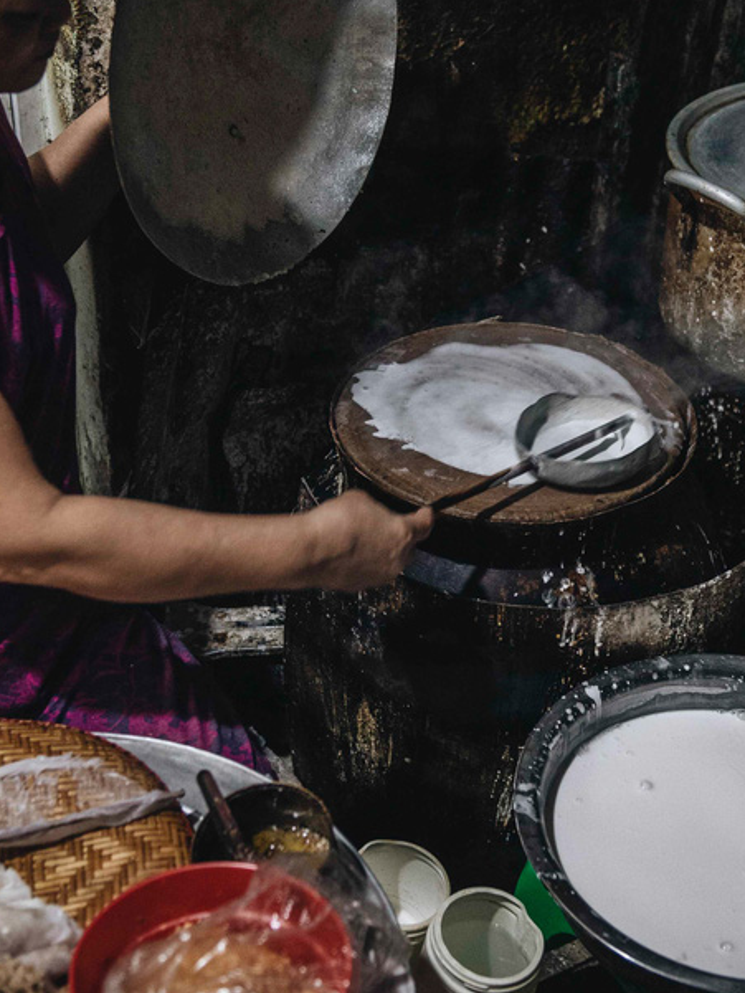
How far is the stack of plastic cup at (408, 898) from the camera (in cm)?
282.0
